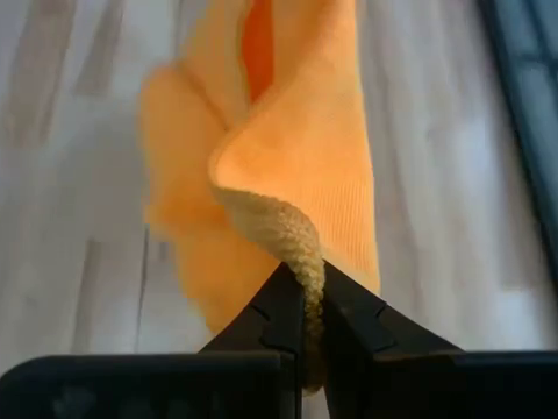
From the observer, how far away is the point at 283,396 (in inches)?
1.38

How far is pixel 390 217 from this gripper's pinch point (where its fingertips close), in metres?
0.260

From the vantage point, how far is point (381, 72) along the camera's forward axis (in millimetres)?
416

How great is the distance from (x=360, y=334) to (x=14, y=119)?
37.0 cm

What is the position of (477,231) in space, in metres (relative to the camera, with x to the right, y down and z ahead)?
(0.191, 0.021, 0.361)

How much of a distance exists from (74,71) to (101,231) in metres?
0.162

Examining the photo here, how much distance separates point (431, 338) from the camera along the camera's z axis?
2.46 inches

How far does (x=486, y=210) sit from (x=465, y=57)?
0.648 ft

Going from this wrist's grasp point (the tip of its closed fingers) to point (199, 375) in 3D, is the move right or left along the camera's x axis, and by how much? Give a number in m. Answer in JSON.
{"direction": "left", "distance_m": 0.018}

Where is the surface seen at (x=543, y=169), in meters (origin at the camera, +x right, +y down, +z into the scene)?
(0.276, -0.042, 0.390)

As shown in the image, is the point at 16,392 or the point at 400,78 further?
the point at 400,78

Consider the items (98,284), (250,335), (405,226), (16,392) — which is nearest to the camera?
(16,392)

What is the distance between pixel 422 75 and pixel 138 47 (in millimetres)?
306

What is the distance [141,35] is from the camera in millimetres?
379

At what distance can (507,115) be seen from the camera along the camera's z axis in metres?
0.423

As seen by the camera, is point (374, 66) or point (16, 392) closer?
point (16, 392)

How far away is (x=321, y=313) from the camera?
8.7cm

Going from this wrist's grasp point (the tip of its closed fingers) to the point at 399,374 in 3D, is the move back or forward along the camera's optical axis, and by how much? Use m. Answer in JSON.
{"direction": "back", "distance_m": 0.059}

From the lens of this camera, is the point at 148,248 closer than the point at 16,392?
No

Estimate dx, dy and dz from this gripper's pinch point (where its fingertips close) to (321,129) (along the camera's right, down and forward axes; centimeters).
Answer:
(0.6, -5.2, 4.6)

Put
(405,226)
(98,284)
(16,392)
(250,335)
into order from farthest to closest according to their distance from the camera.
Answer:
(405,226) > (98,284) > (250,335) > (16,392)

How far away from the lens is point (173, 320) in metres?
0.287

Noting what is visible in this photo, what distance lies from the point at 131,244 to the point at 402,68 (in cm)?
34.1

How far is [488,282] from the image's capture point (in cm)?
34.3

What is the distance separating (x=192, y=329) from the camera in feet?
0.942

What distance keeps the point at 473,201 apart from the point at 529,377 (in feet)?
1.244

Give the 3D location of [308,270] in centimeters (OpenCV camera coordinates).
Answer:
(0.7, 1.5, 9.0)
